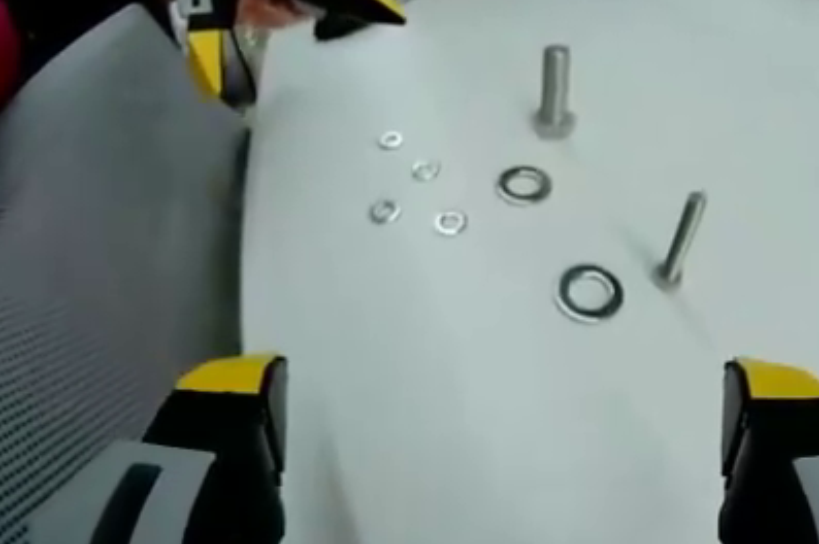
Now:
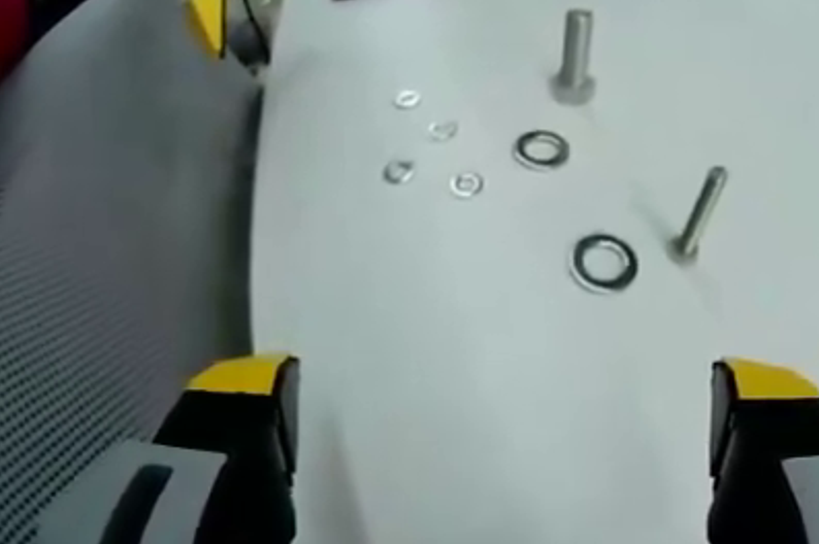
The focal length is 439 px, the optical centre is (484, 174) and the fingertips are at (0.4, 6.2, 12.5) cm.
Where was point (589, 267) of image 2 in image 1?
[574, 297]
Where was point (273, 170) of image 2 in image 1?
[261, 210]
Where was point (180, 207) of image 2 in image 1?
[172, 246]
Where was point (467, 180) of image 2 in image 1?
[451, 217]
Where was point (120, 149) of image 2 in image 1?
[113, 189]
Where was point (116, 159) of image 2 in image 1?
[109, 199]
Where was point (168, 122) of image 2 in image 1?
[159, 164]
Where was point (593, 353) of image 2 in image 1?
[581, 380]
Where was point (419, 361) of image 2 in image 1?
[409, 391]
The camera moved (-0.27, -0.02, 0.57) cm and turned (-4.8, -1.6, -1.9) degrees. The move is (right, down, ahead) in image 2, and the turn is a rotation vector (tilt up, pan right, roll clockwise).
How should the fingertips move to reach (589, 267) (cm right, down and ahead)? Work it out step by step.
Match in image 1: (574, 297)
Lens distortion: small
Corrected for the turn = (574, 297) rotated by (4.8, 1.6, 1.9) degrees = (581, 262)
Disparity in x = 581 - 589 = -8 px, too small to triangulate
Depth ≈ 21.2 cm
Right of the camera ≈ 5.2 cm
Down from the camera ≈ 4.7 cm
From the fingertips = (right, down, depth) - fingertips = (5.2, 4.7, 21.2) - (0.4, 6.2, 12.5) = (4.8, -1.5, 8.7) cm
Between the fingers? no
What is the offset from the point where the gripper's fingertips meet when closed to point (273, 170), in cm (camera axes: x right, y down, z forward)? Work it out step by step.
Match in image 1: (261, 210)
Lens distortion: too large to triangulate
Depth ≈ 27.1 cm
Right of the camera ≈ -14.2 cm
Down from the camera ≈ -0.3 cm
From the fingertips = (right, down, depth) - fingertips = (-14.2, -0.3, 27.1) - (0.4, 6.2, 12.5) = (-14.6, -6.5, 14.6) cm
Between the fingers? no
